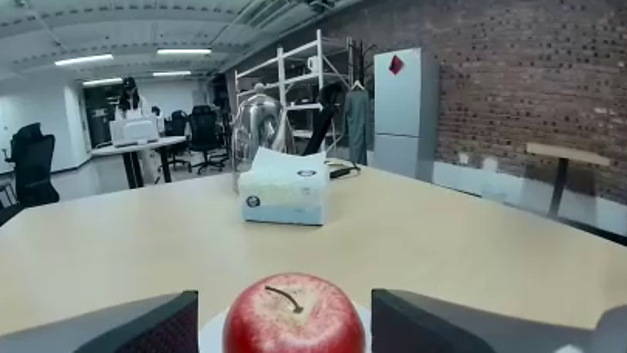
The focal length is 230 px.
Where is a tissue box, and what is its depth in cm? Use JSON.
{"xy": [282, 200], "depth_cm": 34.7}
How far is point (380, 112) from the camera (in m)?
2.35
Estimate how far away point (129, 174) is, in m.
2.04
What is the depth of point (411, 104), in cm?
203.5
